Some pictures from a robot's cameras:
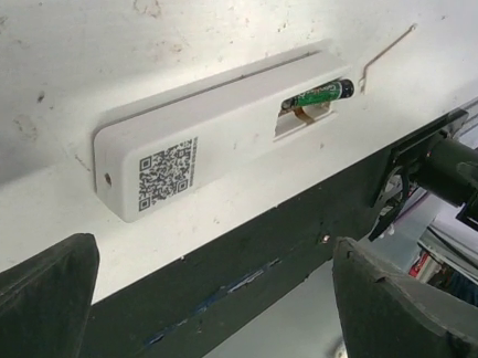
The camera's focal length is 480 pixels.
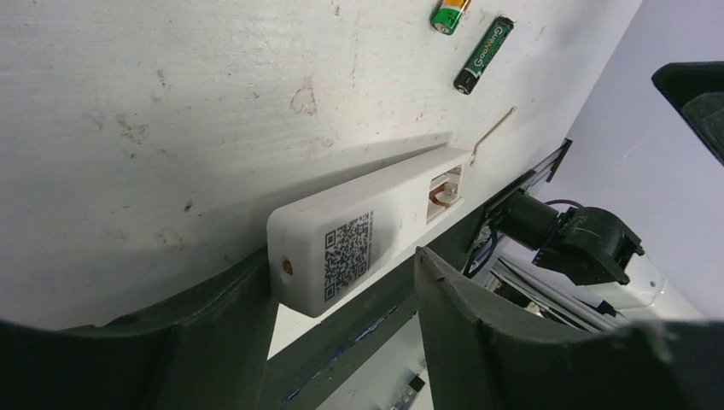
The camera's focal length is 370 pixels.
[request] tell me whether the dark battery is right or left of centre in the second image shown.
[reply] Right
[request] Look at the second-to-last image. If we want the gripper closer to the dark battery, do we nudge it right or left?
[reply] Right
